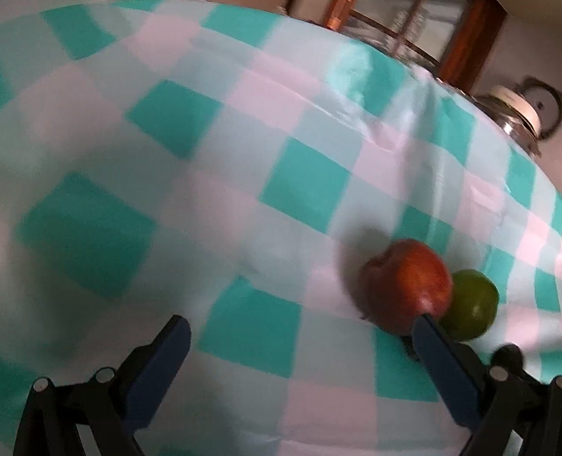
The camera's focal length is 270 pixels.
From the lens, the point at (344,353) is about 15.8 centimeters away.
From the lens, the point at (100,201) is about 11.0 centimeters away.
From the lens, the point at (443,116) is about 18.7 centimeters away.
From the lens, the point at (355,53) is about 17.9 centimeters away.
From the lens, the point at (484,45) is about 86.8 centimeters away.
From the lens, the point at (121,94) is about 14.4 centimeters away.
